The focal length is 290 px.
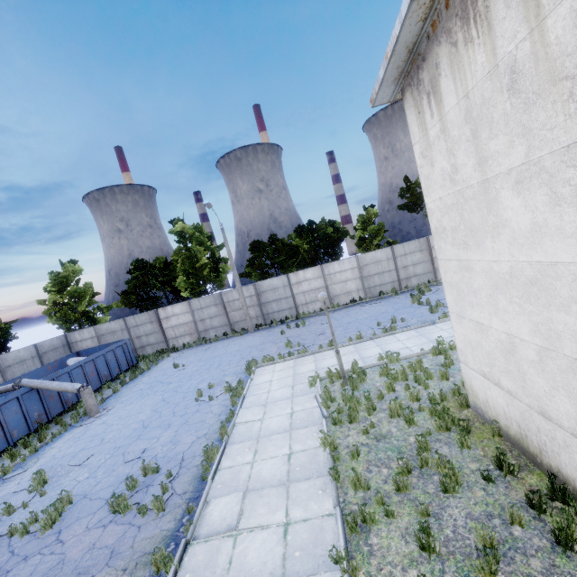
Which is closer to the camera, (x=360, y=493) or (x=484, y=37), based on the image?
(x=484, y=37)

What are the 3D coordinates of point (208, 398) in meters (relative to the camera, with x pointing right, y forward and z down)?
(-3.38, 12.23, 4.64)

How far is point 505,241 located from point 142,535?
30.0ft

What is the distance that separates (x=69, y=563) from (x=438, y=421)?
28.1 ft

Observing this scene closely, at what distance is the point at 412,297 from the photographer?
1978cm

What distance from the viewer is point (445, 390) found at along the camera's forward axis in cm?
845

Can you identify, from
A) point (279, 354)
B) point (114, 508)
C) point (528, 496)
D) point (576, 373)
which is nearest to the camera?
point (576, 373)

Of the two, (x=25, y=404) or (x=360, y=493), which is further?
(x=25, y=404)

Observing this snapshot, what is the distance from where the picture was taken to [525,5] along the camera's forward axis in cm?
332

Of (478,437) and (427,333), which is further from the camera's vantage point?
(427,333)

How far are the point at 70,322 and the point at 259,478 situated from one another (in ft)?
90.2

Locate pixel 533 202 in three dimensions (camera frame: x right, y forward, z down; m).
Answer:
(3.31, 3.90, -1.17)

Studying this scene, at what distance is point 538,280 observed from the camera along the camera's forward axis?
164 inches

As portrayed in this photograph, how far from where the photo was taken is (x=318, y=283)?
23.9 metres

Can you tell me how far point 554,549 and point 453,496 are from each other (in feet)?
4.47

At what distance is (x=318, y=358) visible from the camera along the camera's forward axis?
45.0 ft

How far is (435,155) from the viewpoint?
5.94 meters

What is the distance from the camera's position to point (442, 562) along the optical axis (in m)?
4.28

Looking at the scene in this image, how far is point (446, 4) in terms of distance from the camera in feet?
14.8

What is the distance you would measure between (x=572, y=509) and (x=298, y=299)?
20.2 meters

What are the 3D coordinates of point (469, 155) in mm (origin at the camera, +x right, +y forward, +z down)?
(3089, 4930, -2272)

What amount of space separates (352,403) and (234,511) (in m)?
4.09

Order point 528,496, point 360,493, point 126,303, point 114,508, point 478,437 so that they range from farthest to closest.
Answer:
point 126,303, point 114,508, point 478,437, point 360,493, point 528,496
